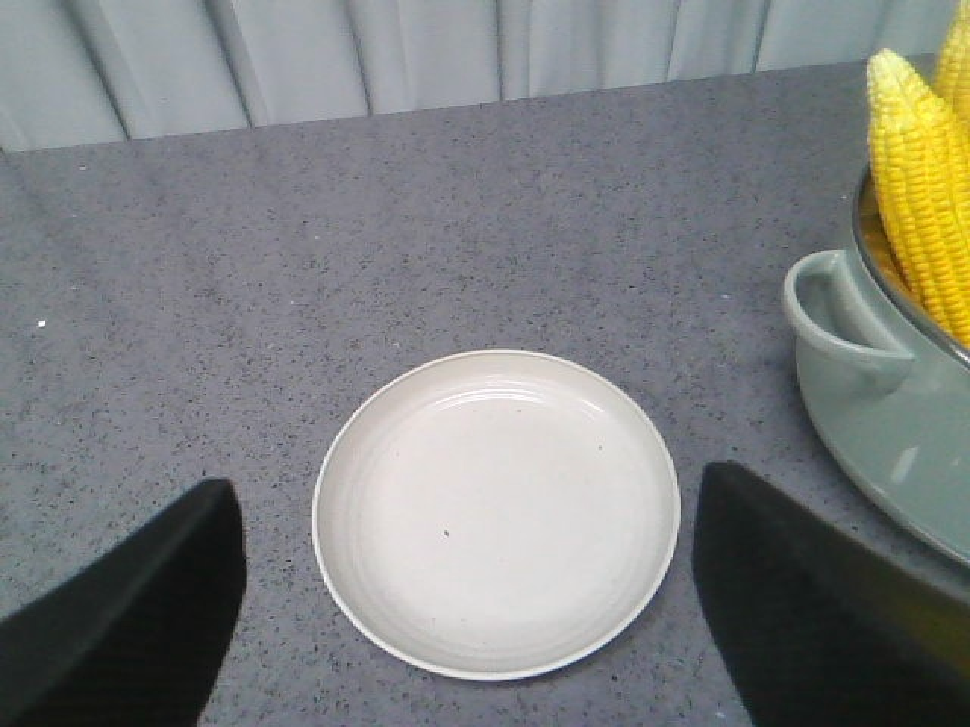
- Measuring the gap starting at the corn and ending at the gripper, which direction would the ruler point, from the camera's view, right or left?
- left
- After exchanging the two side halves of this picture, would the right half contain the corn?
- no
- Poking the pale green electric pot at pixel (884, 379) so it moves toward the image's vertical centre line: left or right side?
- right
